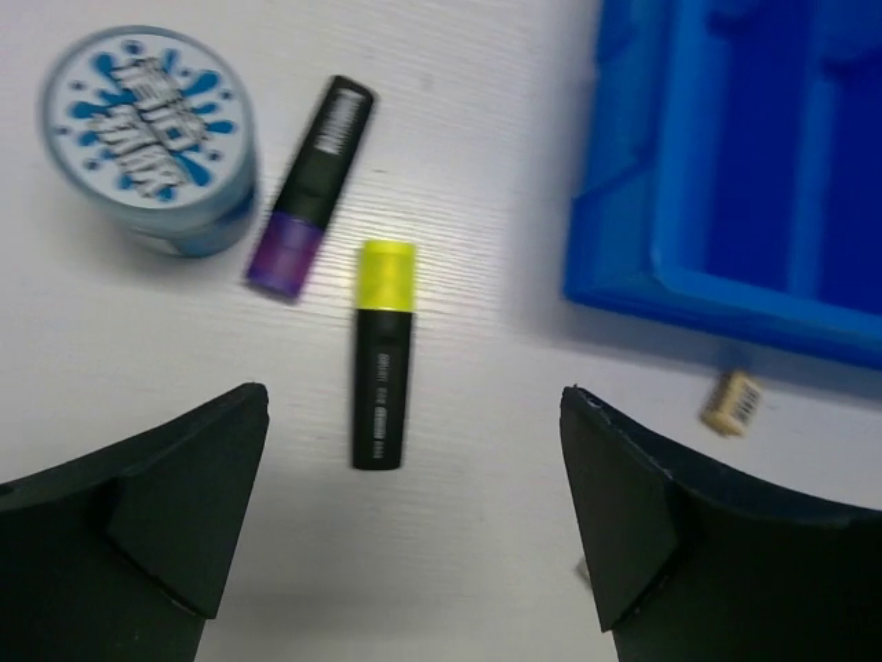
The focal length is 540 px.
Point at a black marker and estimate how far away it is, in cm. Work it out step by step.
Pixel: (305, 206)
Endpoints: (270, 290), (356, 82)
Span in the image = √((356 - 270)² + (290 - 82)²) = 225 px
Actual span ≈ 10.5 cm
Depth = focal length · actual span / span in the image = 540 · 10.5 / 225 = 25.2 cm
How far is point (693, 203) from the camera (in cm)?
30.4
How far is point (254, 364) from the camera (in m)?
0.24
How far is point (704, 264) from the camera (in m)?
0.30
